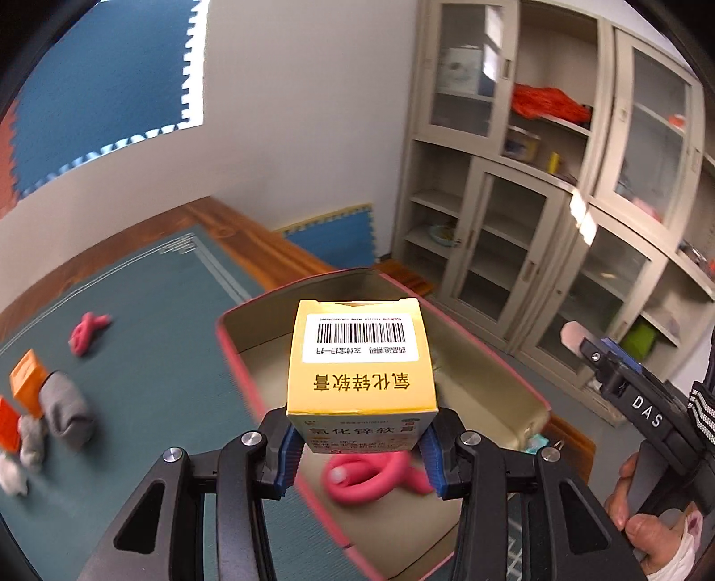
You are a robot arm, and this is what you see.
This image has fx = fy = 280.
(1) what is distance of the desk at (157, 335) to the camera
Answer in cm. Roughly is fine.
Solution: Its depth is about 27 cm.
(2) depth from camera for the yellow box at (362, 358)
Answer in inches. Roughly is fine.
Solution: About 3 in.
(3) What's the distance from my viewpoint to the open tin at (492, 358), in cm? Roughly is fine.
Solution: 22 cm from the camera.
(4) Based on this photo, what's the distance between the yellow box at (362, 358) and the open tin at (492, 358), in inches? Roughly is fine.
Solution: About 7 in apart.
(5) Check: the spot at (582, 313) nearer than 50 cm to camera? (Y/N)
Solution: N
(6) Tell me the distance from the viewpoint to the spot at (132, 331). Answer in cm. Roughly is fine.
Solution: It's about 27 cm away.
